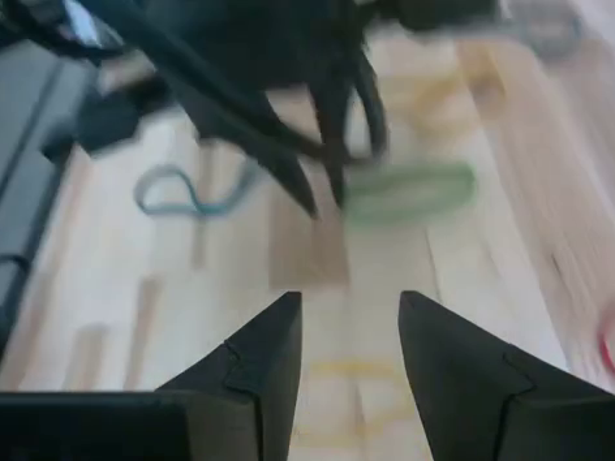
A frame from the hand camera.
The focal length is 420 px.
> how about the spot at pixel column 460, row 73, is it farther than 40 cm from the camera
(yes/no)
No
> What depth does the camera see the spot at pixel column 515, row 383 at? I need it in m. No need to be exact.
Around 0.06 m
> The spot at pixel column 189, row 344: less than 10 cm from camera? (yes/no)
No
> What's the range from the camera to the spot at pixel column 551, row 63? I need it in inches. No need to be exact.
Around 10 in
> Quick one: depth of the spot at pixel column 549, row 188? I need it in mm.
Around 214 mm
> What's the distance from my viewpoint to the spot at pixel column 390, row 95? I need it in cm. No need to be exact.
Around 28 cm
